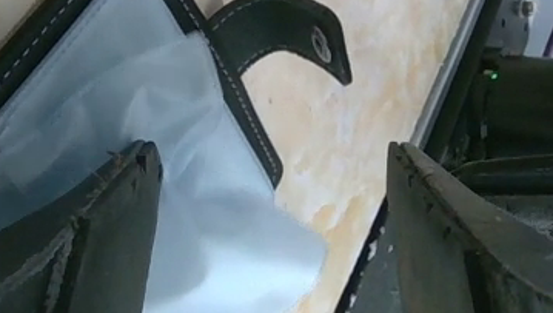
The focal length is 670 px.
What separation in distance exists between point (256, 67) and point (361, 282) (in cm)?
13.0

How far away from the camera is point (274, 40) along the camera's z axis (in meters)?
0.181

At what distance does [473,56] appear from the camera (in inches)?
14.30

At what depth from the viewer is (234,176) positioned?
18.0 cm

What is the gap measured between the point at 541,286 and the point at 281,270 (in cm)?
10.7

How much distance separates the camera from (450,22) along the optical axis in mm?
350

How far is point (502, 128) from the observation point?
358mm

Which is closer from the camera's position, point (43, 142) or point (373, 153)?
point (43, 142)

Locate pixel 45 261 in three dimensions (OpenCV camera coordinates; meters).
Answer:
(-0.029, 0.013, 0.084)

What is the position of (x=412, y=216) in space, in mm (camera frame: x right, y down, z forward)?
(25, 11, 125)

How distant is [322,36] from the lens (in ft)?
0.527

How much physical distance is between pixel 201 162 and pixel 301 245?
36mm

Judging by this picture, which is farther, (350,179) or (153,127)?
(350,179)

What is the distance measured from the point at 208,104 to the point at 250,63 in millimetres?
30

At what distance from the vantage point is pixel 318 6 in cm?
15.9

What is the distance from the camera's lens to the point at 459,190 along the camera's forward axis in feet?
0.373

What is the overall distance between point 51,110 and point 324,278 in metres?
0.160

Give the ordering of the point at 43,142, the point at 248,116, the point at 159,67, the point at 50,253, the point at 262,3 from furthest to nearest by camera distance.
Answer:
the point at 248,116, the point at 262,3, the point at 159,67, the point at 43,142, the point at 50,253

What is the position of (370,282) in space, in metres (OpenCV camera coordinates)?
(0.042, 0.055, 0.304)

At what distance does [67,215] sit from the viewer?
10.1 centimetres

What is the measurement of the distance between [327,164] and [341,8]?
5.9cm

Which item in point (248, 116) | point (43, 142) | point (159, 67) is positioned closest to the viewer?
point (43, 142)

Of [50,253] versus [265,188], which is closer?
[50,253]
